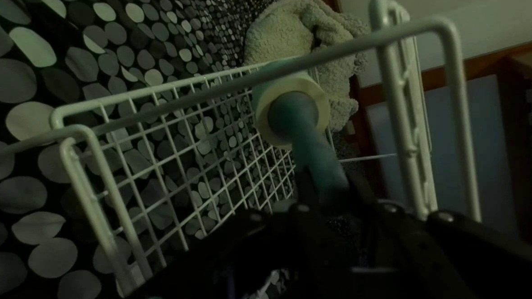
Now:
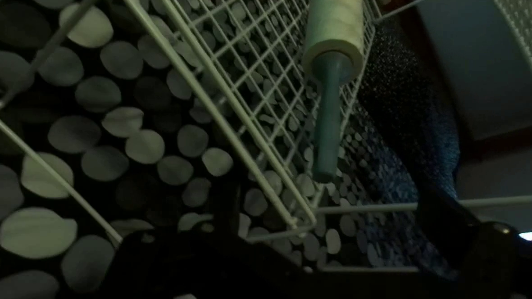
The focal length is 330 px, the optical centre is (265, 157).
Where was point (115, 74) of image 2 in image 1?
[48, 177]
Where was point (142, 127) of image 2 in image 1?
[57, 235]
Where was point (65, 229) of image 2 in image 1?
out of view
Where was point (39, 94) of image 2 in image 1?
out of view
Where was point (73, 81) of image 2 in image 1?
out of view
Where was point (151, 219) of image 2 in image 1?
out of view
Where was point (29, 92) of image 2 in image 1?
out of view
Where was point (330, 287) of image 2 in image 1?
on the gripper
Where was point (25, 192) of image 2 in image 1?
out of view
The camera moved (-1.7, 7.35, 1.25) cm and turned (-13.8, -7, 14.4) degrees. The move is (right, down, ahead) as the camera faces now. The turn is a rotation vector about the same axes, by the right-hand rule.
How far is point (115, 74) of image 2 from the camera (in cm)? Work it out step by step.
Same point in image 1: (48, 177)
Lens distortion: small
With the camera's turn undone = (48, 177) rotated by (13.8, 7, -14.4) degrees = (103, 144)
Parallax in y = 144 − 74 = 70 px
Pixels from centre = 144 − 157 = -13 px
Depth = (focal length × move down − pixels from centre × move ahead) / parallax = (330 × 7.35 − (-13) × 1.25) / 70 = (2425.5 − (-16.25)) / 70 = 2441.75 / 70 = 34.9 cm
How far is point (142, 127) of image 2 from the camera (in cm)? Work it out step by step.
Same point in image 1: (57, 235)
Lens distortion: small
With the camera's turn undone = (57, 235) rotated by (13.8, 7, -14.4) degrees = (130, 192)
Parallax in y = 192 − 127 = 65 px
Pixels from centre = 192 − 157 = 35 px
Depth = (focal length × move down − pixels from centre × move ahead) / parallax = (330 × 7.35 − 35 × 1.25) / 65 = (2425.5 − 43.75) / 65 = 2381.75 / 65 = 36.6 cm
